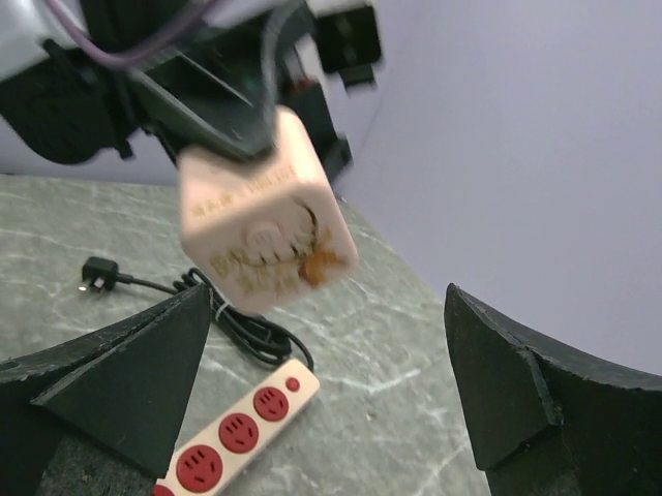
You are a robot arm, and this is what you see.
For point (295, 256) versus point (381, 109), the deeper object is point (381, 109).
Going straight from point (381, 109) to point (295, 256) covers 0.800 m.
Along the camera's viewing axis, point (505, 259) is 0.653 m out.
The camera sees point (456, 135) at a depth of 0.729 m.
The distance from the camera to point (640, 162) is 0.505 m.
The estimated depth of point (196, 278) from the camera is 0.523 m.
Point (607, 358) appears at a camera distance of 0.536 m.
